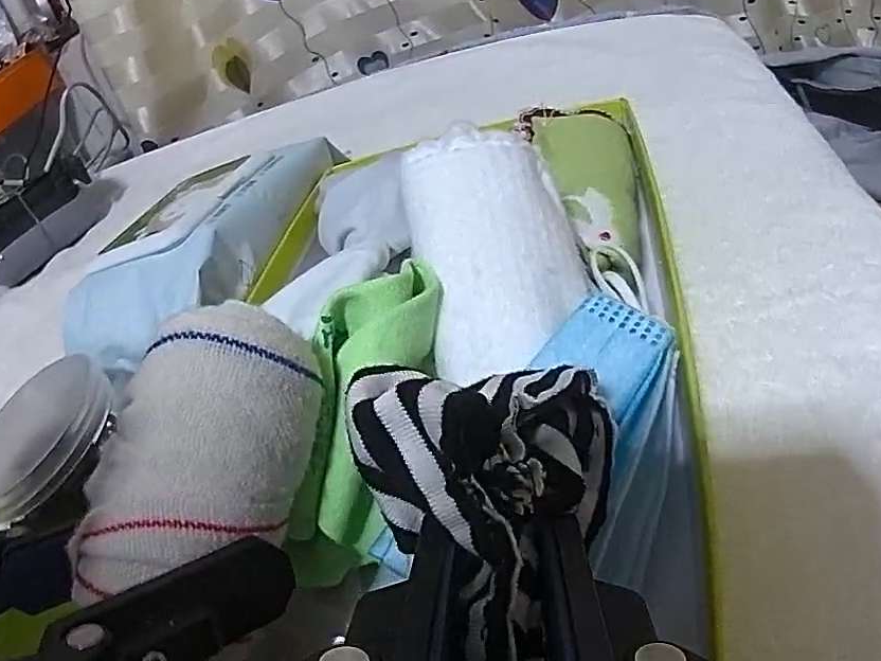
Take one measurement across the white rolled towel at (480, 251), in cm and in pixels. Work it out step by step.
Real size: about 4.2 cm
Edge pixels: (427, 263), (574, 232)
Size in the image = sqrt((574 - 427)^2 + (263 - 232)^2) = 150 px
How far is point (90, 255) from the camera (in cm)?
46.1
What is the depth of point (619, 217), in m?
0.205
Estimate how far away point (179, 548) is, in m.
0.112
